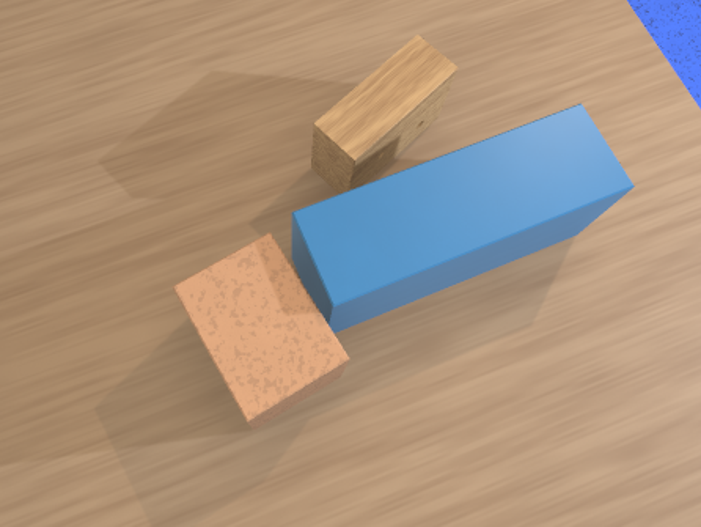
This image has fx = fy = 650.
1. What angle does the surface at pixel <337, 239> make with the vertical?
90 degrees
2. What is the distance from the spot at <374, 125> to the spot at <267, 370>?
5.5 inches
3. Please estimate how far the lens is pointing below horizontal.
71 degrees
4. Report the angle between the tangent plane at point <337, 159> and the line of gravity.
0 degrees
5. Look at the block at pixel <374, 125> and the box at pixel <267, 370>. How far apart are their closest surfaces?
2.3 inches
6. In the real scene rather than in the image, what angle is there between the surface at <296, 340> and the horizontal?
0 degrees
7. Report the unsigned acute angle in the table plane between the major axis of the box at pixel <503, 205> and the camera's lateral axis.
24 degrees
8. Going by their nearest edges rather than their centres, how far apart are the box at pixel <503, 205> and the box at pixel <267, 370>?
0.2 inches
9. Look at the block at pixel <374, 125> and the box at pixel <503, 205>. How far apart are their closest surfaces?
0.8 inches
